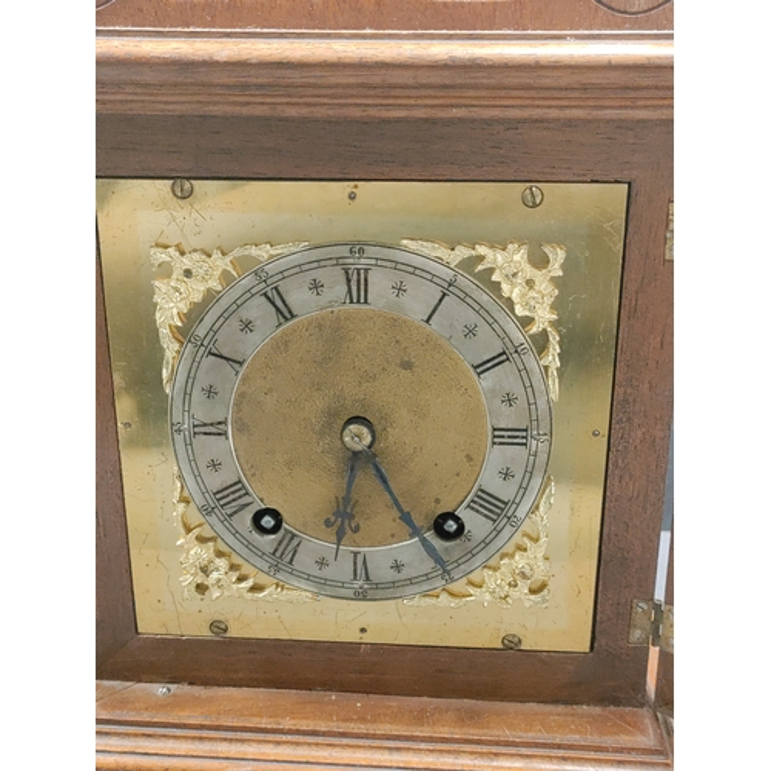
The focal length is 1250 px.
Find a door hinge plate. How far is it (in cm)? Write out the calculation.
Position in the image: (651, 625)
Opposite edges: (636, 600), (671, 653)
Size in pixels = sqrt((671 - 636)^2 + (653 - 600)^2) = 64 px
Physical size: about 2.1 cm
Distance = focal length * physical size / size in pixels = 1250 * 2.1 / 64 = 41.0 cm
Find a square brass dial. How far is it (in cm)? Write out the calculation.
Position in the image: (435, 225)
Opposite edges: (111, 360), (606, 420)
Size in pixels = sqrt((606 - 111)^2 + (420 - 360)^2) = 499 px
Physical size: about 16.3 cm
Distance = focal length * physical size / size in pixels = 1250 * 16.3 / 499 = 40.8 cm
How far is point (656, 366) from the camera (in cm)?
40.1
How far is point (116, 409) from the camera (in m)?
0.42
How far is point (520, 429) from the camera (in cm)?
40.9
